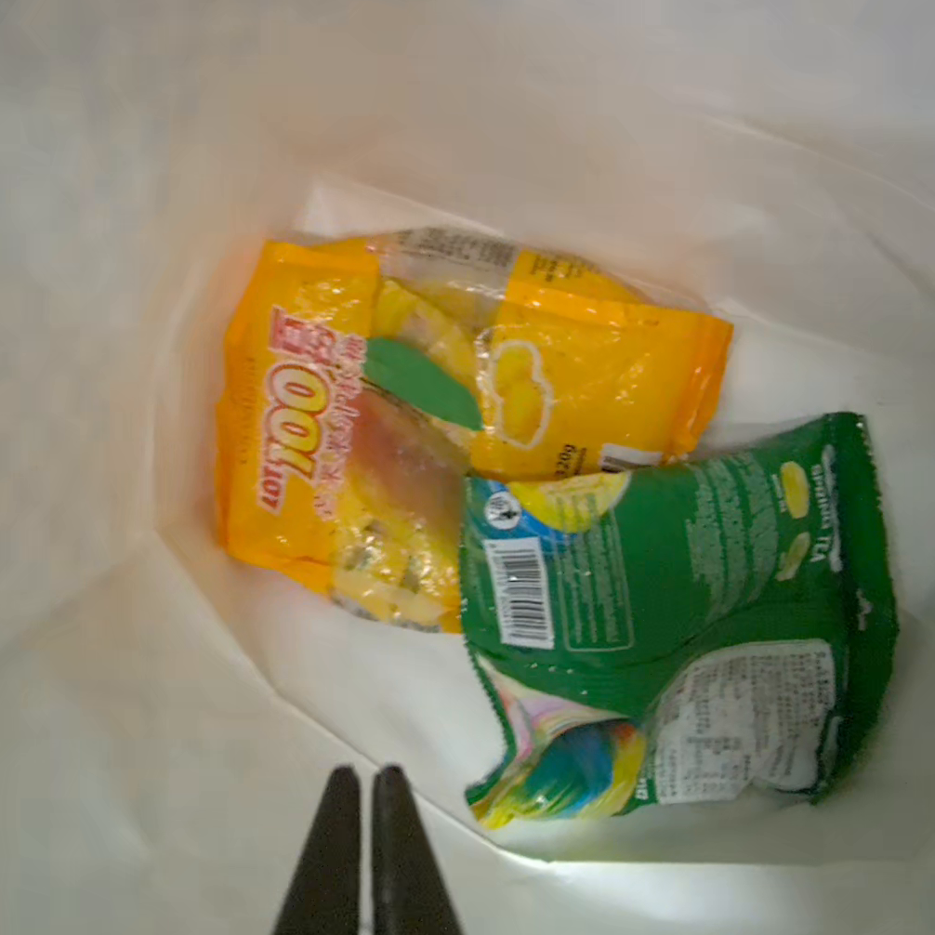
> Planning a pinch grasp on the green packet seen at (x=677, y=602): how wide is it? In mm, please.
149 millimetres
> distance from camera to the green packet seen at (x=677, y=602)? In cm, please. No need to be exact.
20 centimetres
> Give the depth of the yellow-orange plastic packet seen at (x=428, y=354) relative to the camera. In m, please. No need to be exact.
0.22 metres
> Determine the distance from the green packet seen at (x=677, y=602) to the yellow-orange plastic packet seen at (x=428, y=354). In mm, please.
111 millimetres
